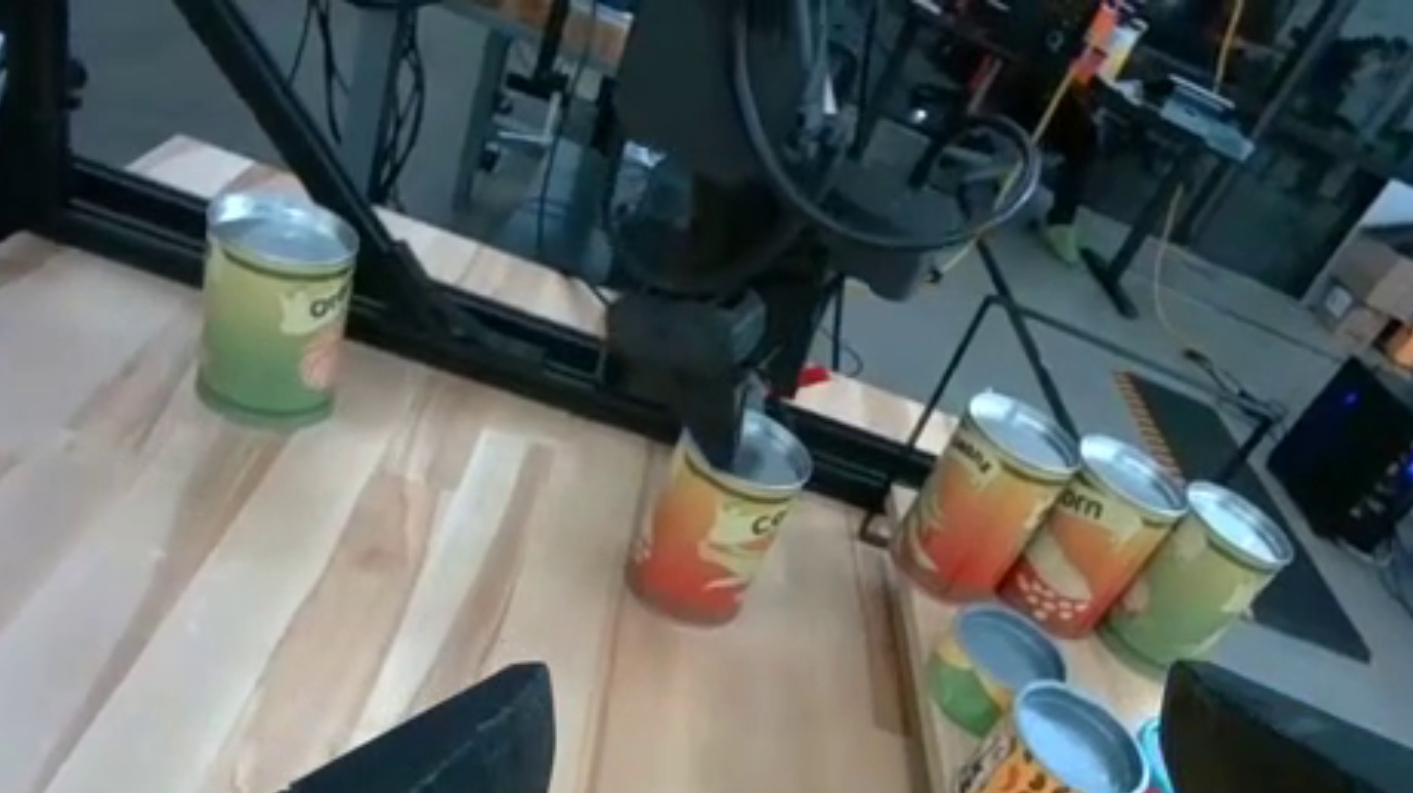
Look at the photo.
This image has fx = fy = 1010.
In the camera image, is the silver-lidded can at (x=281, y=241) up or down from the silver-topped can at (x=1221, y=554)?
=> Up
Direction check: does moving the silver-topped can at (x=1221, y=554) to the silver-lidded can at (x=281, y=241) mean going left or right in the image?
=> Left
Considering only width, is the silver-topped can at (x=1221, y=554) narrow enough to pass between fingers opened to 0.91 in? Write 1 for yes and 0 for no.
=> 0
